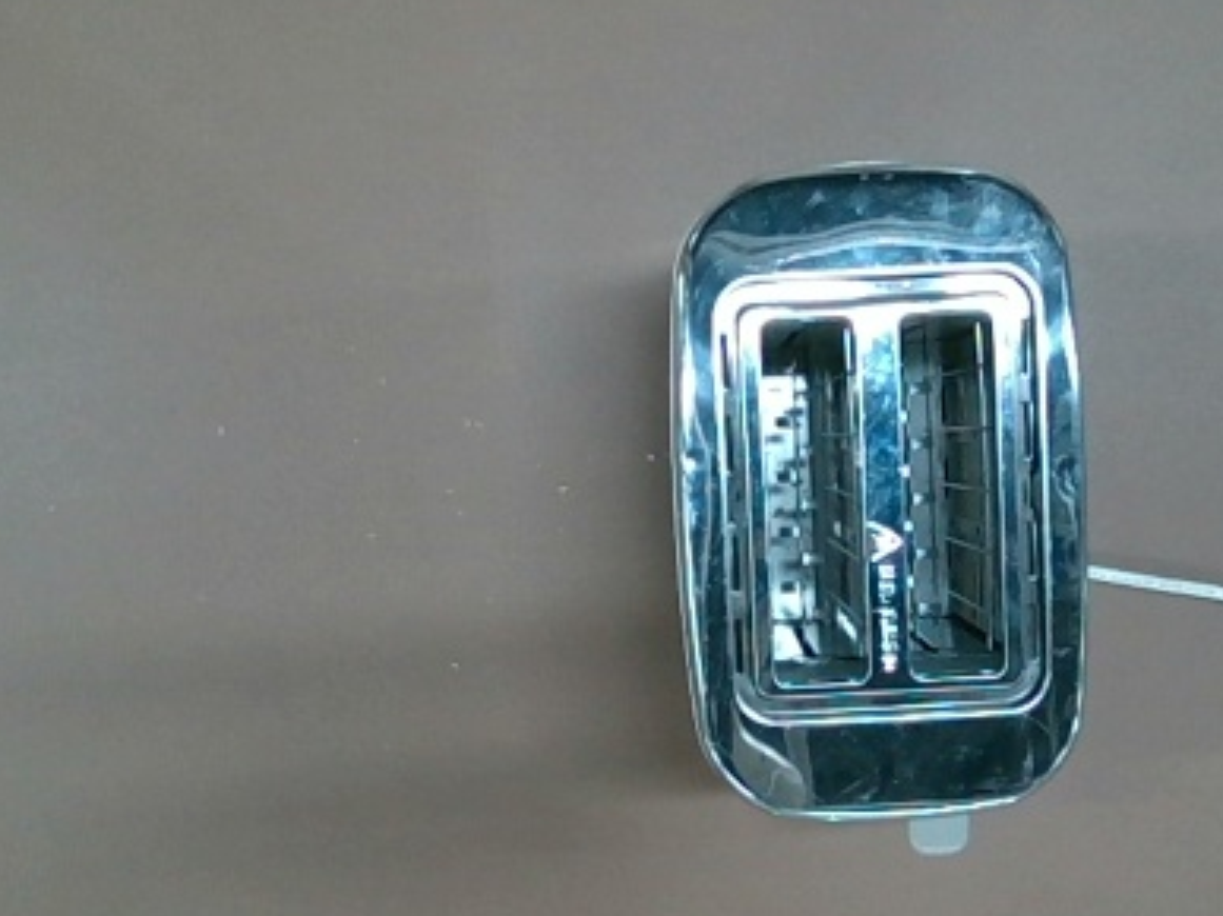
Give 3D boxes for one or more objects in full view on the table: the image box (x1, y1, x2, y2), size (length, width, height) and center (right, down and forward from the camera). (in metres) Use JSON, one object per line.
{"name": "silver metal toaster", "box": [673, 164, 1087, 818], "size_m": [0.241, 0.150, 0.184], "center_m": [0.108, 0.013, 0.542]}

